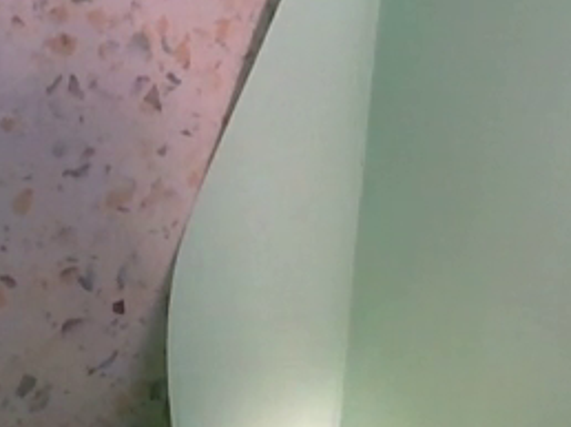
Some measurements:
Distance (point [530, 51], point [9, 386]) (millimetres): 69
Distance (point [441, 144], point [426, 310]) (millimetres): 21
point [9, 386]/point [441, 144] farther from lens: point [441, 144]
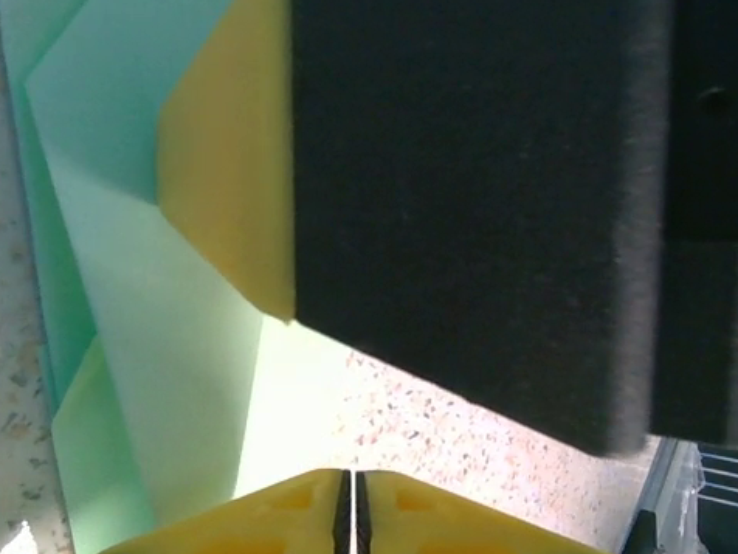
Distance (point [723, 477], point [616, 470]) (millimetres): 325
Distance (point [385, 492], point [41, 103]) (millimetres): 76
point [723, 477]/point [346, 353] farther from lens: point [723, 477]
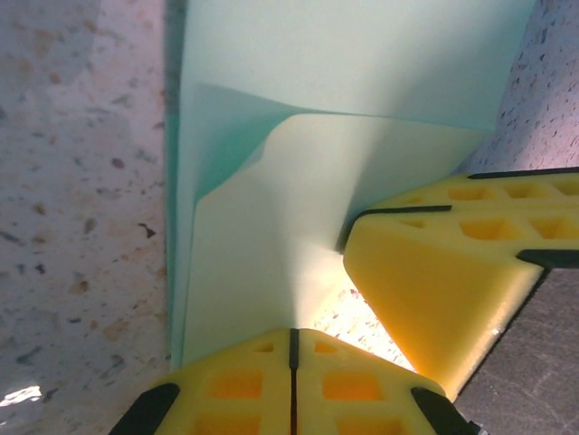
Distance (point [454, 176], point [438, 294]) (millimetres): 48
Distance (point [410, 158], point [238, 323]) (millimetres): 59
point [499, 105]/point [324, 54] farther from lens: point [499, 105]
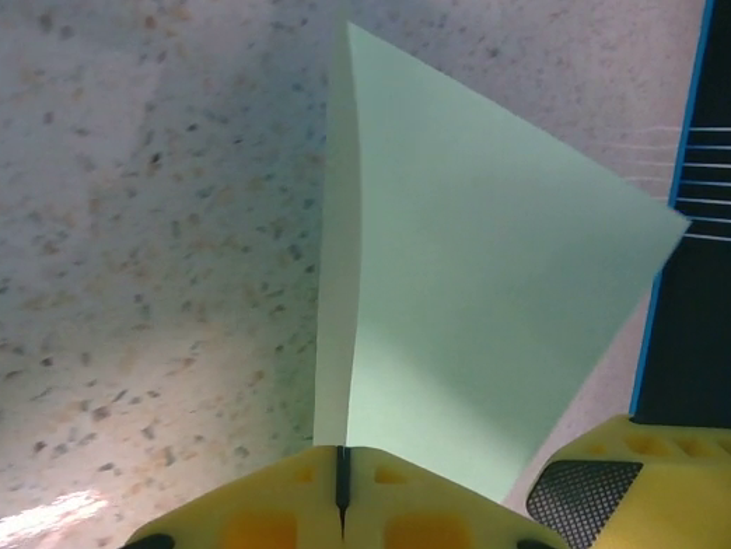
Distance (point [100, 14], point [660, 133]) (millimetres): 462
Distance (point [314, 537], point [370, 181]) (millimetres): 77
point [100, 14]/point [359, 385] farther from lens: point [359, 385]
